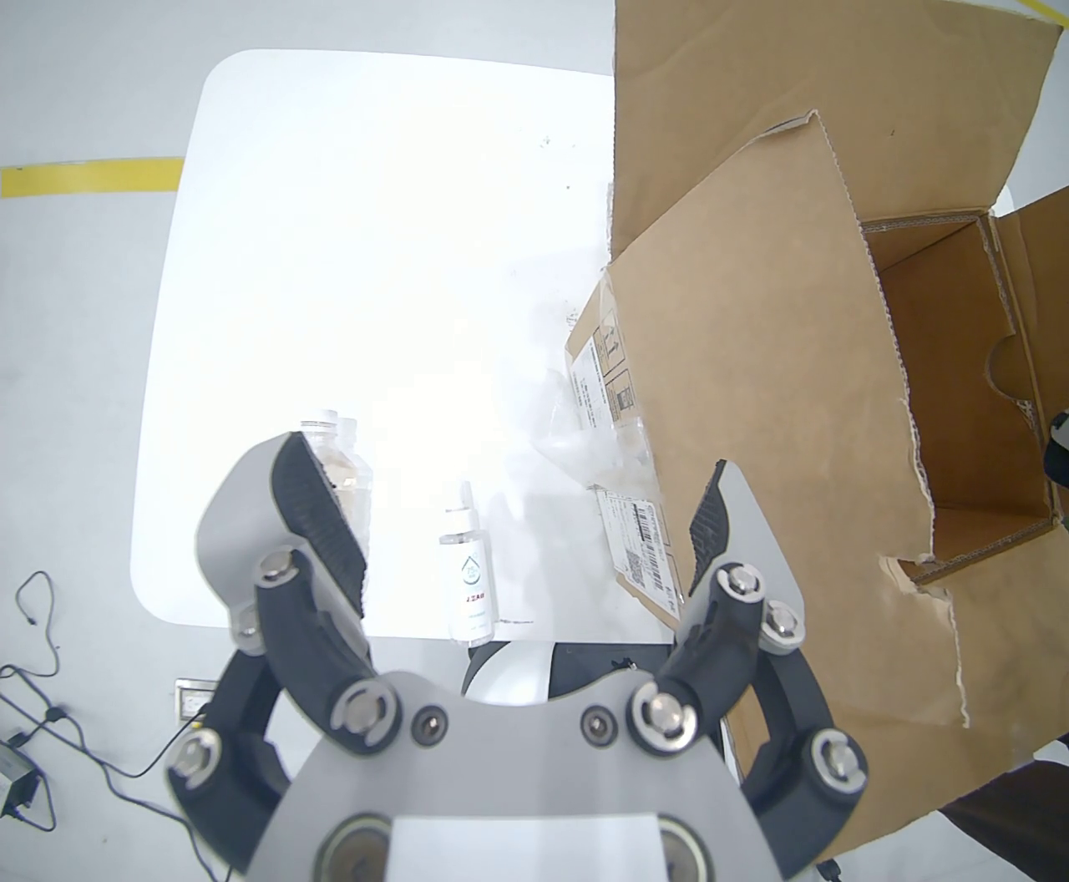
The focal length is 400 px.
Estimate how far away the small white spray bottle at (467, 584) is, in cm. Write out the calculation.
Real span ≈ 13.5 cm
Edge pixels: (455, 488), (476, 646)
Apparent span = √((476 − 455)² + (646 − 488)²) = 159 px
Distance = focal length × real span ÷ apparent span = 400 × 13.5 ÷ 159 = 34.0 cm
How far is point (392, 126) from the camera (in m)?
0.396
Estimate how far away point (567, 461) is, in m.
0.383
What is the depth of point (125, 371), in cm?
93.4
